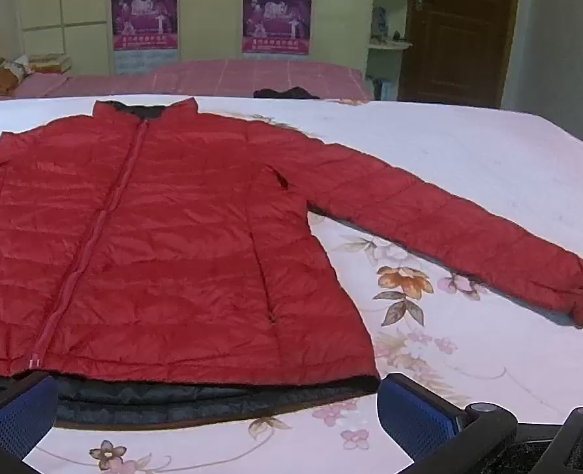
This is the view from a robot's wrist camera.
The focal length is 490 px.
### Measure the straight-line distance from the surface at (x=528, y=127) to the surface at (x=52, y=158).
Around 90.1 cm

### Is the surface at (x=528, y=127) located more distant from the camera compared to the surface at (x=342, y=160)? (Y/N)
Y

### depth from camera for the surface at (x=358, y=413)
Around 33.4 cm

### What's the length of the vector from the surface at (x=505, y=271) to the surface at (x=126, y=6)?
Around 255.0 cm

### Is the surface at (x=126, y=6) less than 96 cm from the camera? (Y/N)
N

